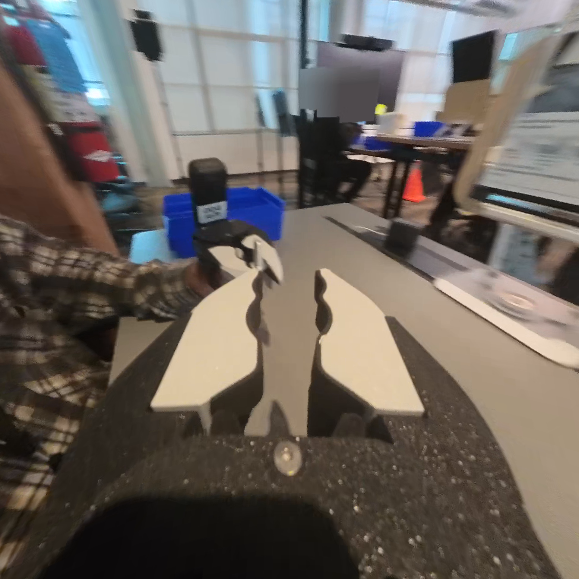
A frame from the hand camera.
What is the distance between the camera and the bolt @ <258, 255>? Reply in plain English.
The distance from the camera to the bolt @ <258, 255> comes out to 26.3 cm.
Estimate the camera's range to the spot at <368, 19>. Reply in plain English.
From where the picture was taken, the spot at <368, 19> is about 439.3 cm away.
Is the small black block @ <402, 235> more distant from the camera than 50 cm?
Yes
